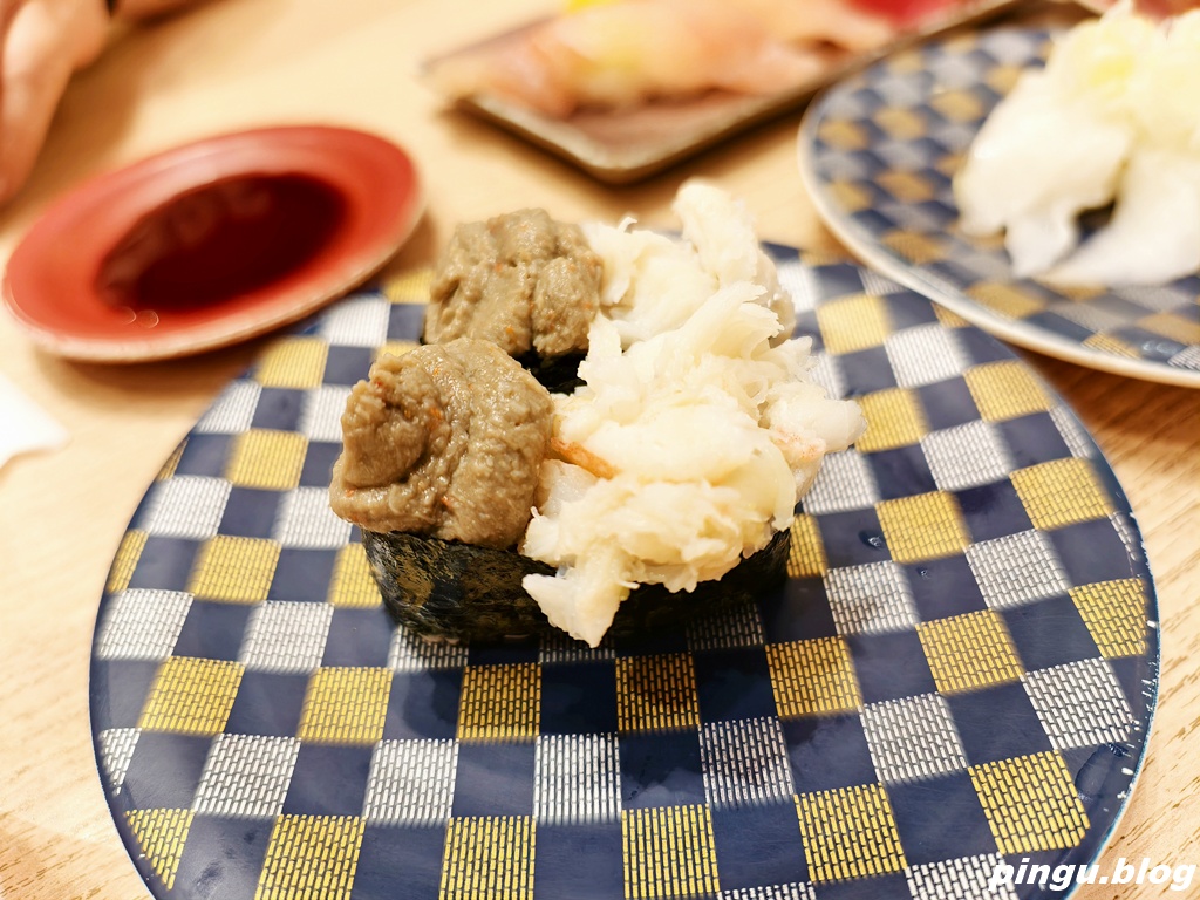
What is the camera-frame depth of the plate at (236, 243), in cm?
20.0
